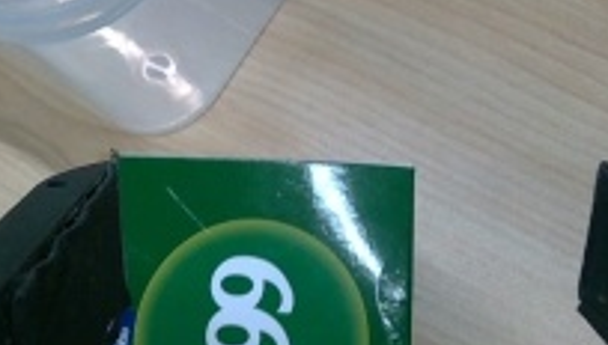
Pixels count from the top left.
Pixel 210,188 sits 15.6 centimeters from the camera.
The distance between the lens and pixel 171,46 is 20.7 centimeters.
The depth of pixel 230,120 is 24.4 centimeters.
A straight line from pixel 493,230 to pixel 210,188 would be 11.3 centimeters long.
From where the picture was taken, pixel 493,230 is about 22.5 centimeters away.
